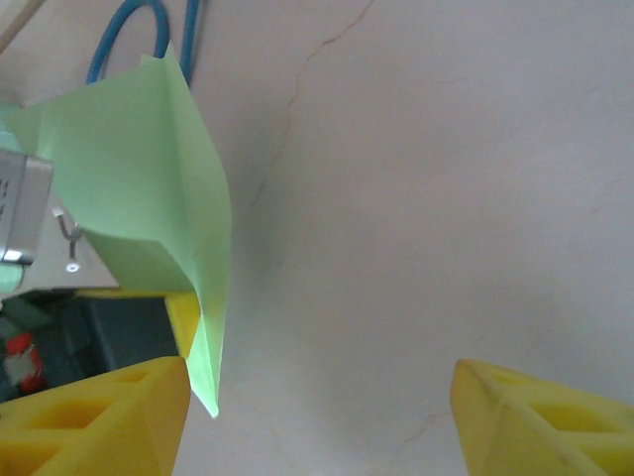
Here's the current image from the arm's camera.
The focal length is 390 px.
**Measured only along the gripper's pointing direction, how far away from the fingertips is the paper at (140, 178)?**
116 mm

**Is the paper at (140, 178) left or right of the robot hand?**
Left

